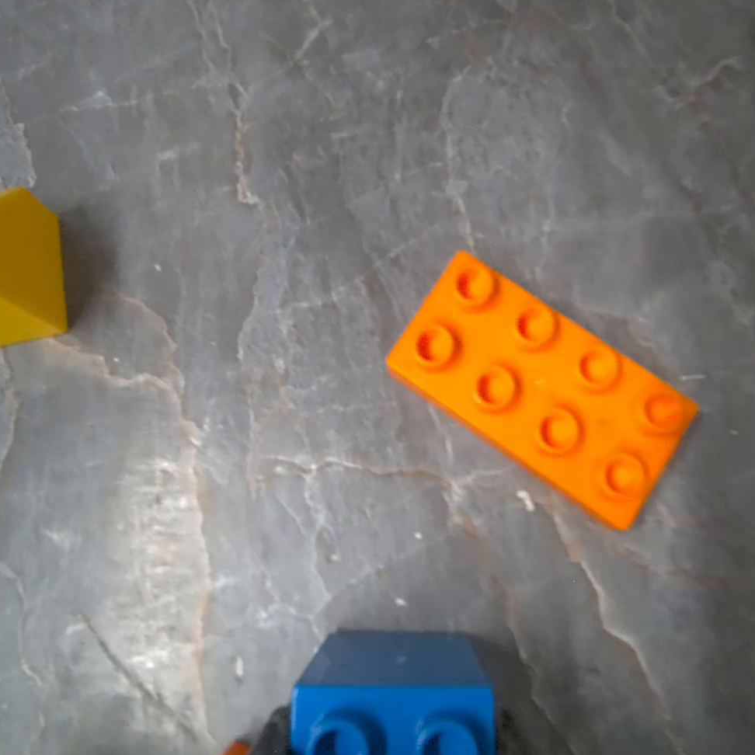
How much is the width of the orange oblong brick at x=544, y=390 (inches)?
Best guess: 1.2 in.
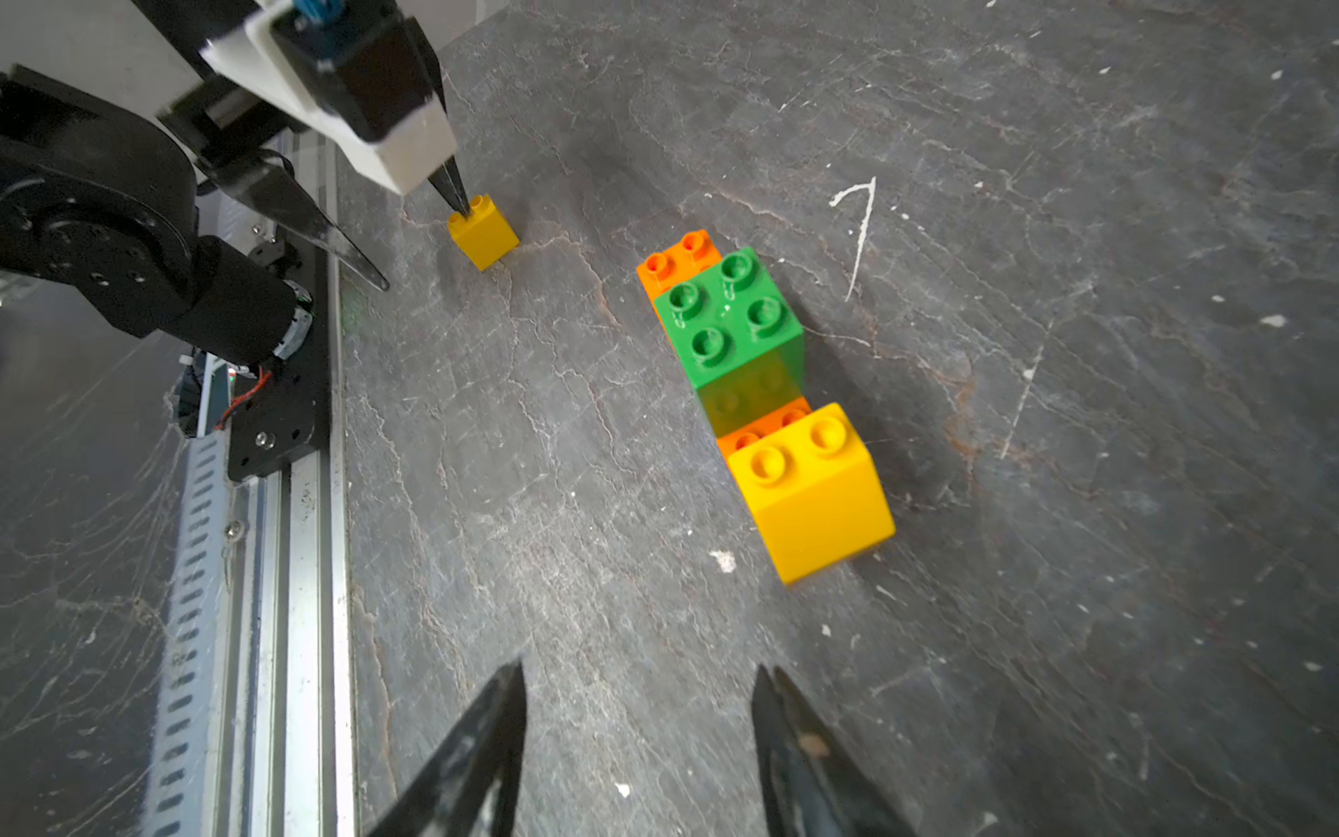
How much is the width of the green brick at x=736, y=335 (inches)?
Best guess: 1.2 in.
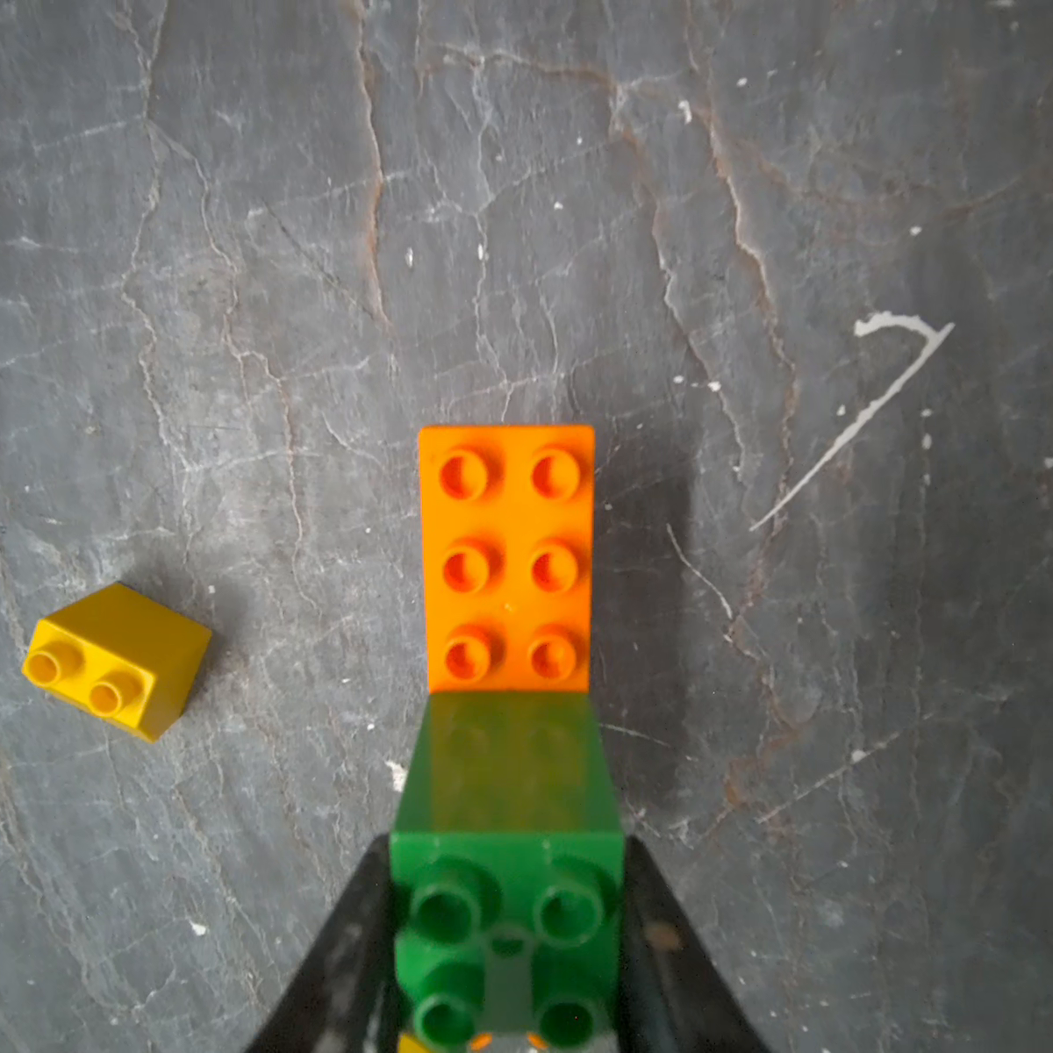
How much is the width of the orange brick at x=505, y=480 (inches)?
Best guess: 1.2 in.
